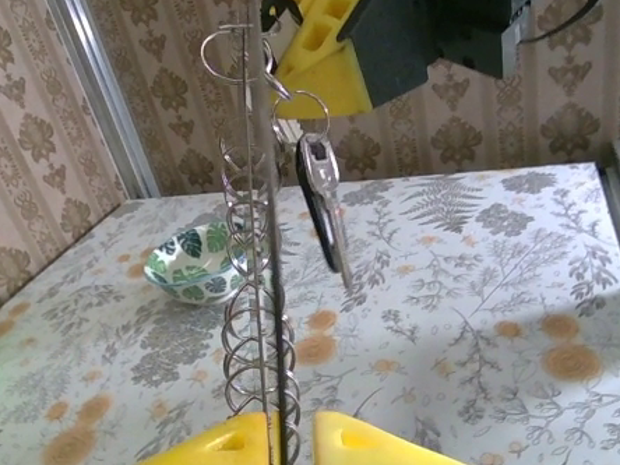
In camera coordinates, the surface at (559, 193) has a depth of 62.2 cm.
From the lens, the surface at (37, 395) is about 50.7 cm away.
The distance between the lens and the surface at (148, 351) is 53.1 cm.
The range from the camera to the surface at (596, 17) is 63.4 cm.
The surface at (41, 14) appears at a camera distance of 78.9 cm.
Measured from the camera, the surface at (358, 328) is 49.3 cm away.
